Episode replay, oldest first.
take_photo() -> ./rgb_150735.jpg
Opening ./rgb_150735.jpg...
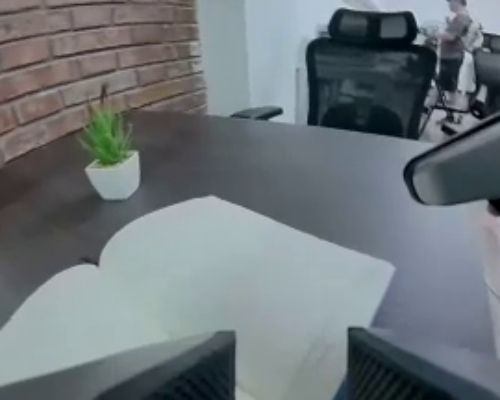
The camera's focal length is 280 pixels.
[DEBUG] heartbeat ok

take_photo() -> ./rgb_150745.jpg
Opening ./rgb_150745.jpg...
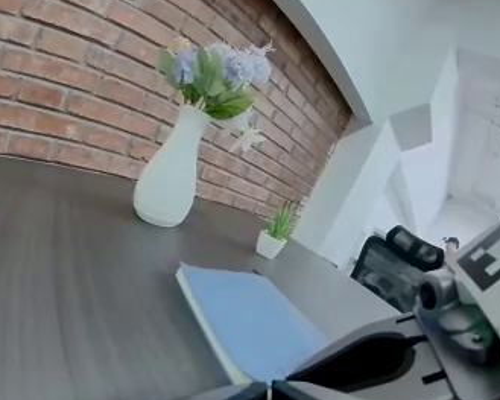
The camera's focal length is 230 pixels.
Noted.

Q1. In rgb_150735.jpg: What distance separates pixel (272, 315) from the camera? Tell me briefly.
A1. Somewhere near 7 inches.

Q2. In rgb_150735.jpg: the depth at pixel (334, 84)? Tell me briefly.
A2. It's roughly 41 inches from the lens.

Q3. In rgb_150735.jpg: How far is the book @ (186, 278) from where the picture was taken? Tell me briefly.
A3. Its depth is about 8 inches.

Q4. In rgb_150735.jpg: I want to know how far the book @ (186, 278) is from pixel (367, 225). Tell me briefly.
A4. About 7 inches.

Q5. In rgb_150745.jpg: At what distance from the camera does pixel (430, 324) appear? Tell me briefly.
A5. 4 inches or so.

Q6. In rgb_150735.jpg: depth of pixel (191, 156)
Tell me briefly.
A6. About 18 inches.

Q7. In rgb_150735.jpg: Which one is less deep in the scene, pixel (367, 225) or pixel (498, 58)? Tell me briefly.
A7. Pretty sure it's pixel (367, 225).

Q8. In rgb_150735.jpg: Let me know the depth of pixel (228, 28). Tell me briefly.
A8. Depth: 35 inches.

